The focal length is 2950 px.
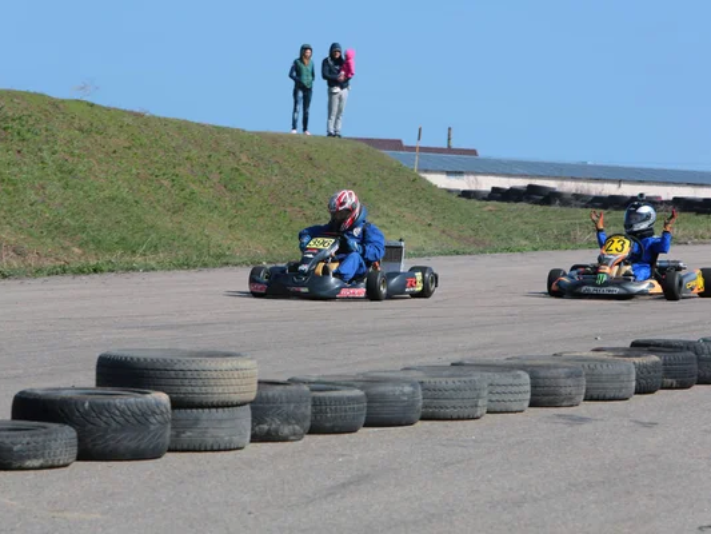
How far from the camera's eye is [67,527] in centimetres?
1012

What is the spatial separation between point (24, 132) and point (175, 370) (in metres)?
39.7

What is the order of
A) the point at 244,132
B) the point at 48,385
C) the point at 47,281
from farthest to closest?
1. the point at 244,132
2. the point at 47,281
3. the point at 48,385

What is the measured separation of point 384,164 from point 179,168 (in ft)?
46.9

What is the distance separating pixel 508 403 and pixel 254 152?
47184mm

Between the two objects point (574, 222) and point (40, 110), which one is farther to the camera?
point (574, 222)

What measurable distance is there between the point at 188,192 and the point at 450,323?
2809 centimetres

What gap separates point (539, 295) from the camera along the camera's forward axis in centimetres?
3578

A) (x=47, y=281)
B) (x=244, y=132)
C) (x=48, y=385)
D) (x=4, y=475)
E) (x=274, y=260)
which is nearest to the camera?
(x=4, y=475)

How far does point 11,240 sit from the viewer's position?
1664 inches

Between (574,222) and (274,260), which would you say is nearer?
(274,260)

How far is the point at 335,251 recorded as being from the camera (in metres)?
32.3

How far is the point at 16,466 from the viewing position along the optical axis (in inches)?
468

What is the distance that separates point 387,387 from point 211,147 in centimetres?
4702

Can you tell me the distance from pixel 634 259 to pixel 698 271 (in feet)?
3.15

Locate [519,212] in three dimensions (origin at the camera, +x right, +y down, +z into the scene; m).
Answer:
(4.01, -1.32, 72.07)

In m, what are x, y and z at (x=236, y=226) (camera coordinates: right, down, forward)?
(-2.16, -0.74, 53.69)

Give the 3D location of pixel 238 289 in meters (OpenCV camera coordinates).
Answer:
(-1.41, 0.26, 35.28)

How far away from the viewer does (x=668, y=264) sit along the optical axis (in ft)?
117

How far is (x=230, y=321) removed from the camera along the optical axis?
86.5ft

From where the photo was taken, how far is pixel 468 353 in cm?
2195

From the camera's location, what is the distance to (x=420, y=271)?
1325 inches

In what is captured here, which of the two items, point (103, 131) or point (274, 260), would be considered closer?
point (274, 260)
